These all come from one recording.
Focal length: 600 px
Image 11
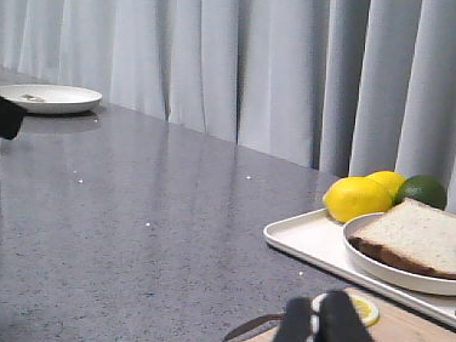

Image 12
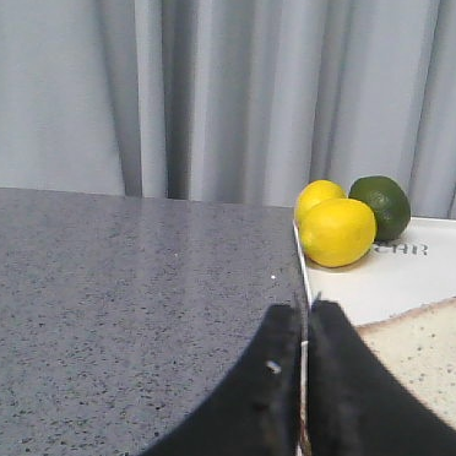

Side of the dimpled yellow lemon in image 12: right.
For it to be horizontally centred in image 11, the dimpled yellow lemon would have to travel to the left.
